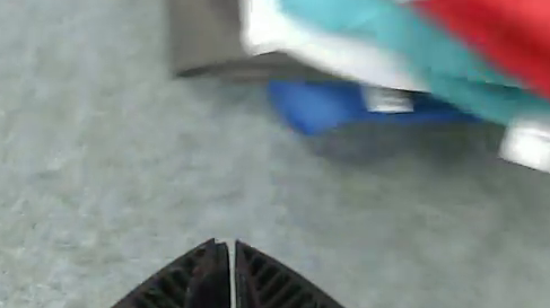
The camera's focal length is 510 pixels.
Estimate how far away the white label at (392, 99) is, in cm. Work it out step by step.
Actual span ≈ 1.8 cm
Edge pixels: (365, 99), (410, 99)
Apparent span = 410 - 365 = 45 px
Depth = focal length × actual span / apparent span = 510 × 1.8 / 45 = 20.4 cm
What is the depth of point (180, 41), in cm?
20.9
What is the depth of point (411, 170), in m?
0.234
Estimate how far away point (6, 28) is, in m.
0.207
